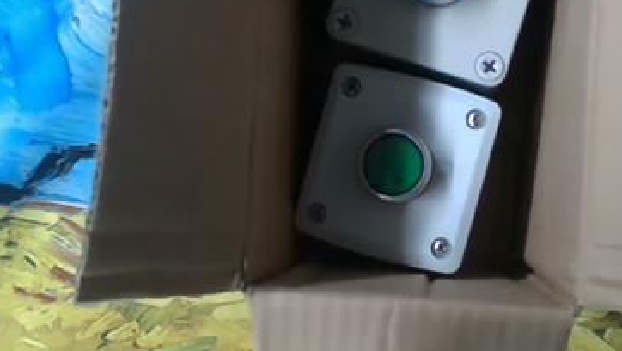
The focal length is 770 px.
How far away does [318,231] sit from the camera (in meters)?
0.304

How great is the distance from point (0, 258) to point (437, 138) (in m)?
0.232

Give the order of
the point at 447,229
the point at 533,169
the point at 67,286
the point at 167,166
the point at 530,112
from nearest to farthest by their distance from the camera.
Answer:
the point at 167,166, the point at 447,229, the point at 533,169, the point at 530,112, the point at 67,286

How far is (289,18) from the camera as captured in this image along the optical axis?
0.291 m

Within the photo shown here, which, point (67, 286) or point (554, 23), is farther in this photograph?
point (67, 286)

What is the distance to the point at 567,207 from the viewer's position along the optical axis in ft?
0.823

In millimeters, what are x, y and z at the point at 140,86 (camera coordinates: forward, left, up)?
(216, 46, 24)

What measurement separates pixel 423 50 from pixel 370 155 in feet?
0.149

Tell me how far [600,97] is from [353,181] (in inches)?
4.19

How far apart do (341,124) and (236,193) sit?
2.86 inches

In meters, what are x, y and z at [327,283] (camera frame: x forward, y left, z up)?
(0.267, -0.006, -0.037)

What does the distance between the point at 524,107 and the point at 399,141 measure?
0.088 meters

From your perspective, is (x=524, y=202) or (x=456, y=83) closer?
(x=456, y=83)

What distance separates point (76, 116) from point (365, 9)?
16.6 cm

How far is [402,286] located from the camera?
26.9cm

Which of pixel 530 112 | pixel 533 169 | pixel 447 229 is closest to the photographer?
pixel 447 229

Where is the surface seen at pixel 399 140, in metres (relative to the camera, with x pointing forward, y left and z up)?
(0.295, -0.034, 0.013)

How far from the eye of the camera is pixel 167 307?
39.3 centimetres

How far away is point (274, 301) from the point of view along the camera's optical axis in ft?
0.829

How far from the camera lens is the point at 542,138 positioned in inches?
12.25

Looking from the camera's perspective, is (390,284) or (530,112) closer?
(390,284)

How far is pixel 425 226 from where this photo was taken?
29.7 cm

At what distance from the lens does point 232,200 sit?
24.5 cm
